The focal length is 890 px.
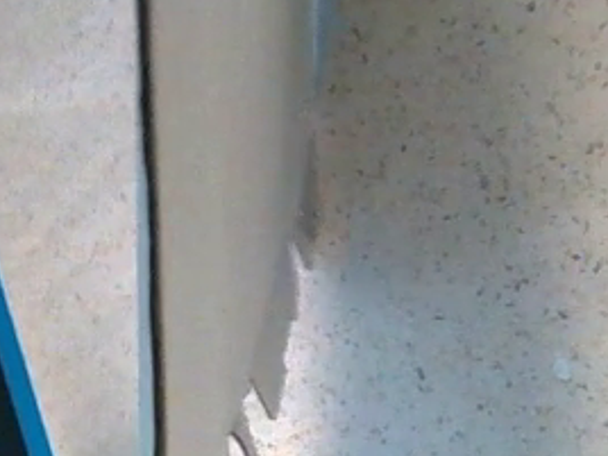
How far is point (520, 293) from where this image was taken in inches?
13.13

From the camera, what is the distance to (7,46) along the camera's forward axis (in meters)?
0.621

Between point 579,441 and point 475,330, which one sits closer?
point 579,441

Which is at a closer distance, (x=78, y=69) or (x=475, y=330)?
(x=475, y=330)

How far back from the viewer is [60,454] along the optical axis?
2.152 feet

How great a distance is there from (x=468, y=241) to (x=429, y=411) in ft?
0.247

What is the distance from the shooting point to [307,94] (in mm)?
405

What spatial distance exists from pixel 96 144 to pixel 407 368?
0.263 m

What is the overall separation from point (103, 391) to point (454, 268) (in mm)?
314

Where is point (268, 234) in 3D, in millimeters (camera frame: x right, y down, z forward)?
(-18, 3, 434)

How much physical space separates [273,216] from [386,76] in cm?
9.8

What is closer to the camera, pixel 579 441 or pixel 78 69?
pixel 579 441

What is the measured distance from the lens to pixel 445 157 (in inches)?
13.76

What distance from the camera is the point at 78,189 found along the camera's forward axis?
572 millimetres

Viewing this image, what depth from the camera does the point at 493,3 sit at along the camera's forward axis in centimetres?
32.6

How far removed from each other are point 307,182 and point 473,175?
9.1 cm

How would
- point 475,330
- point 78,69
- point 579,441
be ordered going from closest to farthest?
point 579,441 → point 475,330 → point 78,69

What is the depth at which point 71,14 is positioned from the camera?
54.6 cm

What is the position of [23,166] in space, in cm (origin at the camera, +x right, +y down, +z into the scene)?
(-20.5, -4.5, 63.1)

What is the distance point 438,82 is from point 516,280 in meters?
0.078

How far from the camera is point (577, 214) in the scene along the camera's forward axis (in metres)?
0.313

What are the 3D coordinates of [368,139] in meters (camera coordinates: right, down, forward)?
(0.025, -0.036, 0.378)

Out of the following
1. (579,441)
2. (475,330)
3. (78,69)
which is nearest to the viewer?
(579,441)
